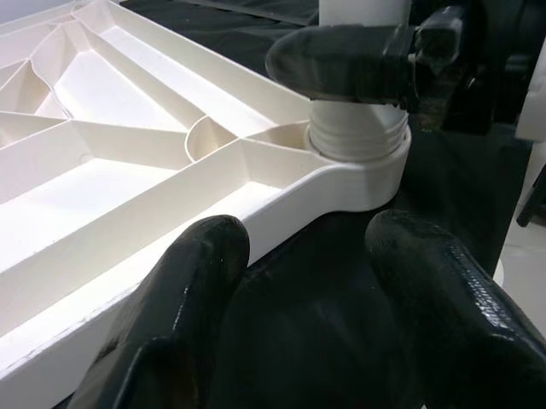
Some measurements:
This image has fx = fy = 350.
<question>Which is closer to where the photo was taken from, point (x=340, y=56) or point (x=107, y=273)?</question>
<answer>Point (x=340, y=56) is in front.</answer>
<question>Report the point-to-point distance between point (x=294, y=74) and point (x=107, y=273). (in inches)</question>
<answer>My estimate is 4.8 in.</answer>
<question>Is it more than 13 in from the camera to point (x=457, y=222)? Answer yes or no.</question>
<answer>no</answer>
